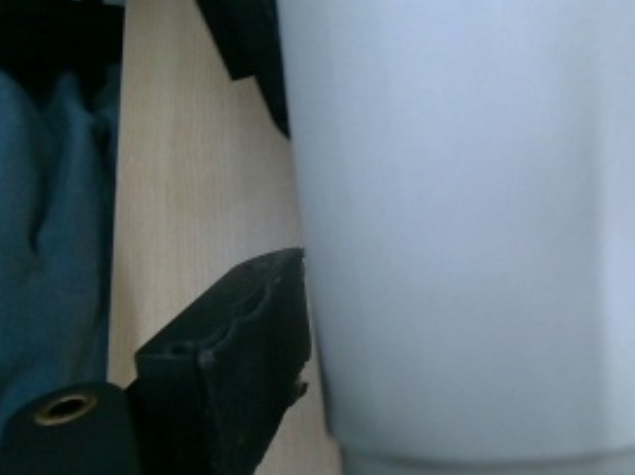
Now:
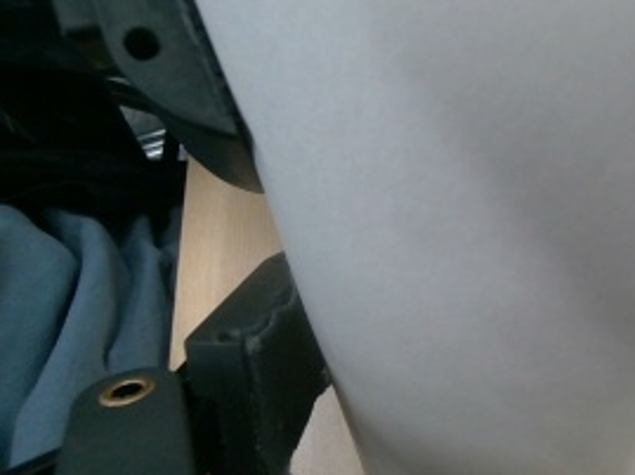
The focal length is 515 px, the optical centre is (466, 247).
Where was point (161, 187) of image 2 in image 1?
[90, 37]
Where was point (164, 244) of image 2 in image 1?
[97, 108]
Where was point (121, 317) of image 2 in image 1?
[48, 197]
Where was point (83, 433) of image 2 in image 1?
on the gripper
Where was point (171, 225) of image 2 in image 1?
[106, 86]
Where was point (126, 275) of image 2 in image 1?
[51, 145]
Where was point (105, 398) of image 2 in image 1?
on the gripper
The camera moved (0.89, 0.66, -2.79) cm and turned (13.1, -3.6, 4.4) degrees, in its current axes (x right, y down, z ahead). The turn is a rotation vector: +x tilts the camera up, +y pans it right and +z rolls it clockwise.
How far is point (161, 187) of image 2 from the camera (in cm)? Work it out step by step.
Match in image 1: (90, 37)
Lens distortion: small
Corrected for the turn = (90, 37) rotated by (-13.1, 3.6, -4.4) degrees = (147, 195)
Shift in x = 147 - 161 = -14 px
Pixels from centre = 147 - 466 = -319 px
Depth = (focal length * move right - pixels from centre * move ahead) / shift = (515 * 0.89 - (-319) * (-2.79)) / (-14) = (458.35 - 890.01) / (-14) = -431.66 / (-14) = 30.8 cm
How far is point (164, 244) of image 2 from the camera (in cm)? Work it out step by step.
Match in image 1: (97, 108)
Lens distortion: small
Corrected for the turn = (97, 108) rotated by (-13.1, 3.6, -4.4) degrees = (149, 257)
Shift in x = 149 - 164 = -15 px
Pixels from centre = 149 - 466 = -317 px
Depth = (focal length * move right - pixels from centre * move ahead) / shift = (515 * 0.89 - (-317) * (-2.79)) / (-15) = (458.35 - 884.43) / (-15) = -426.08 / (-15) = 28.4 cm
